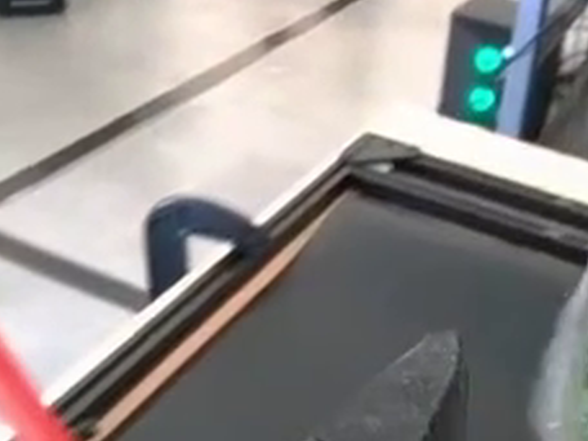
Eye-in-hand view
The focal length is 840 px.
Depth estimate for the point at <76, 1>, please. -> about 356.7cm
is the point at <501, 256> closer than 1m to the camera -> yep
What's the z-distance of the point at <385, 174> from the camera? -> about 78.0cm
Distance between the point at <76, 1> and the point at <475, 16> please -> about 188.7cm
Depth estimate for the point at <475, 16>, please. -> about 225.4cm
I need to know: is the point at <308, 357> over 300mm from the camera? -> yep
